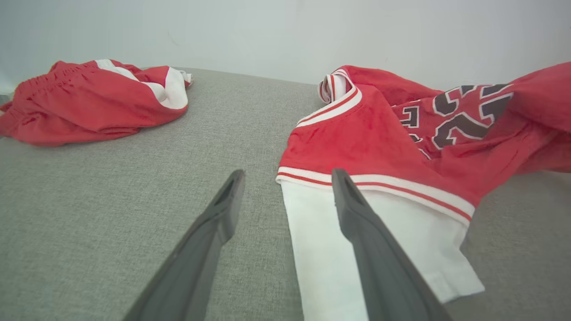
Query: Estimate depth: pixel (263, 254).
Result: Somewhere near 15.5 centimetres.
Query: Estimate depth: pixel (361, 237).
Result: Somewhere near 7.4 centimetres.
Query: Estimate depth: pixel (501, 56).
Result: Somewhere near 50.6 centimetres.
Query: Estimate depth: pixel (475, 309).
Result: Somewhere near 14.4 centimetres.
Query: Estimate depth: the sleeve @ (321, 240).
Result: Somewhere near 16.4 centimetres.
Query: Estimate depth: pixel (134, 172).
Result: Somewhere near 19.2 centimetres.
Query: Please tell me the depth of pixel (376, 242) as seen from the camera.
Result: About 6.9 centimetres.
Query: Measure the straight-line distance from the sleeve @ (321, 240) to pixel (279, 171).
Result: Around 7.3 centimetres.
